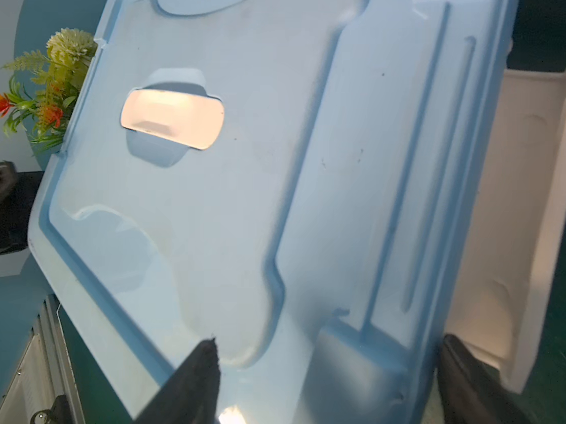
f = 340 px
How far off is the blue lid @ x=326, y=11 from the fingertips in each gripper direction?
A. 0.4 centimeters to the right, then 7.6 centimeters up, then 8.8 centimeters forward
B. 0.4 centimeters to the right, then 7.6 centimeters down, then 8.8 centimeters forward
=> A.
